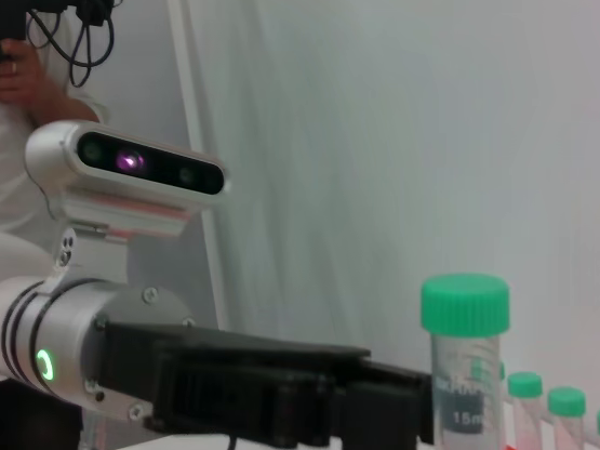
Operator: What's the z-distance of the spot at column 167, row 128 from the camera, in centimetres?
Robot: 182.7 centimetres
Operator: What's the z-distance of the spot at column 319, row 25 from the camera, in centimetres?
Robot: 101.6 centimetres
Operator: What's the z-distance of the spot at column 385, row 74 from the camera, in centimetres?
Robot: 85.9 centimetres
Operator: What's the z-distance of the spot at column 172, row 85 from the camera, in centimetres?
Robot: 181.6 centimetres
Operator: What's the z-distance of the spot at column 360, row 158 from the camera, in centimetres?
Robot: 95.7 centimetres
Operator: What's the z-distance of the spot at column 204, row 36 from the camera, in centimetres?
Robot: 160.8 centimetres
